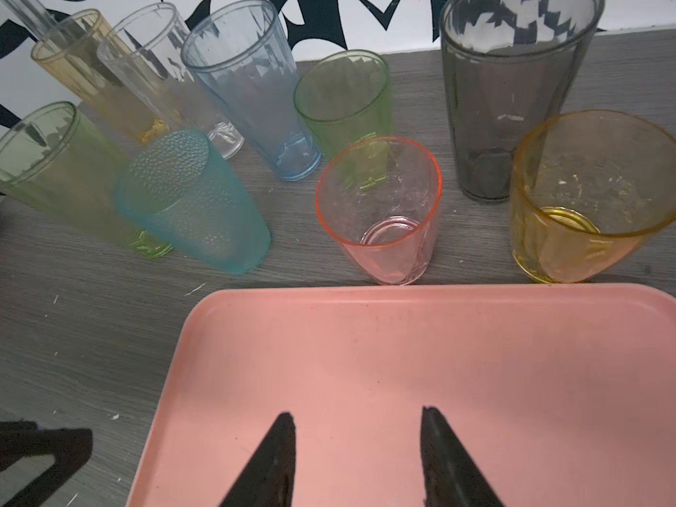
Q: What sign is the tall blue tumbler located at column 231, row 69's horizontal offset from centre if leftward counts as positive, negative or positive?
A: Positive
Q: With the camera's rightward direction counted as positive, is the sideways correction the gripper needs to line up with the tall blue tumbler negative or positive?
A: Negative
